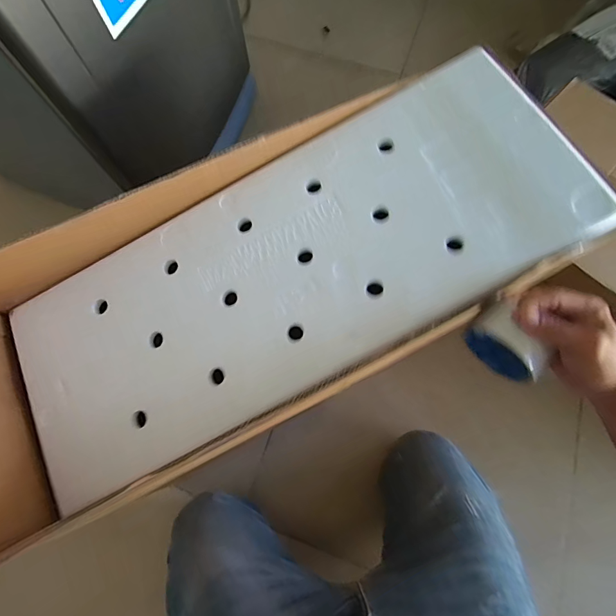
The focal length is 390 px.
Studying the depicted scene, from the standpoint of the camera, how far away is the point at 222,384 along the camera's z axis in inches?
18.56

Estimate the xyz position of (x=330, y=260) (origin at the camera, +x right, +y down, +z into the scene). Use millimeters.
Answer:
(27, -60, 472)

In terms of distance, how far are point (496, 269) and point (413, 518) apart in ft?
1.36

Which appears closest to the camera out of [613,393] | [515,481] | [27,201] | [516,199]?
[613,393]

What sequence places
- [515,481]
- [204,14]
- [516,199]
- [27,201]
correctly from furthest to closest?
[27,201] → [515,481] → [204,14] → [516,199]

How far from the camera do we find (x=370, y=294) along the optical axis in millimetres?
458

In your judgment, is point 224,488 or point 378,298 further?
point 224,488

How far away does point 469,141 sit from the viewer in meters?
0.46

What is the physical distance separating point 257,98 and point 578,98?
77.9 centimetres

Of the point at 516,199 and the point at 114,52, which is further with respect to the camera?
the point at 114,52

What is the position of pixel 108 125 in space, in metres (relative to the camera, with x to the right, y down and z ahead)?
(-0.325, -0.300, 0.609)

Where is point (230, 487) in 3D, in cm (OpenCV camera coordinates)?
(-14.8, 33.8, 78.3)

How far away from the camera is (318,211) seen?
484mm

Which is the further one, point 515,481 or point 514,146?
point 515,481

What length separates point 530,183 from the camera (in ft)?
1.44

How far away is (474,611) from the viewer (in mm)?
523

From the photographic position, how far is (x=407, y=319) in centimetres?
44.3

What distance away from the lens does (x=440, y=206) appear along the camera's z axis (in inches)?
18.10

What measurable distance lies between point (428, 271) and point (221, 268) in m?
0.25

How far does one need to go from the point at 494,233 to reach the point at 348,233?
16.8 centimetres

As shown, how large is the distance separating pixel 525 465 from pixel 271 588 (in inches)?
22.12

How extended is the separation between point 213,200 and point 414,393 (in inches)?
22.47

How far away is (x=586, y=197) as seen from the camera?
1.411 ft
